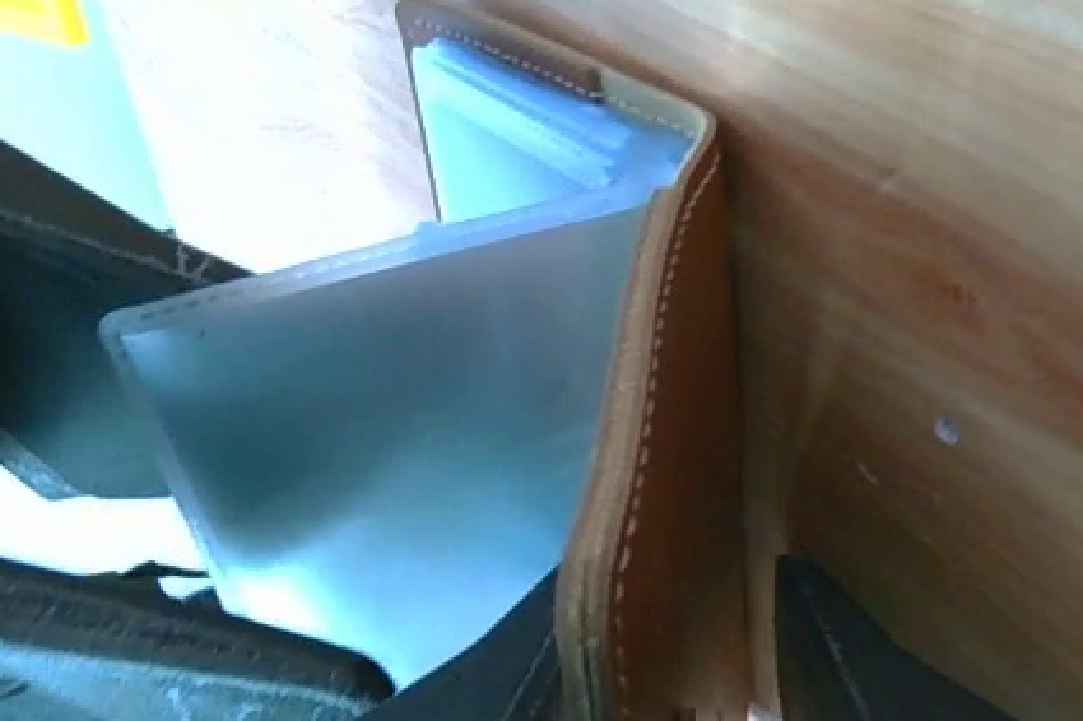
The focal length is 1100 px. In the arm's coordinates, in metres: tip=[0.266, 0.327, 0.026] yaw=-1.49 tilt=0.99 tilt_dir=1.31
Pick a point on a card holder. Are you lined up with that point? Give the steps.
Card holder: pixel (437, 403)
Spot straight below the gripper: (726, 551)
Error right in the picture ≈ -0.012 m
Error up in the picture ≈ 0.031 m
Picture right, in the arm's axes = (cos(yaw), sin(yaw)) = (cos(-1.49), sin(-1.49)) = (0.081, -0.997)
Picture up, in the arm's axes = (-sin(yaw), cos(yaw)) = (0.997, 0.081)
Move = error right × picture right + error up × picture up = -0.012 × (0.081, -0.997) + 0.031 × (0.997, 0.081) = (0.030, 0.014) m
Goal = tip + move = (0.266, 0.327) + (0.030, 0.014) = (0.296, 0.341) m
Length of the move = √(0.030² + 0.014²) = 0.033 m
Lined up (within 0.02 m)? 0.033 ≥ 0.02, so no
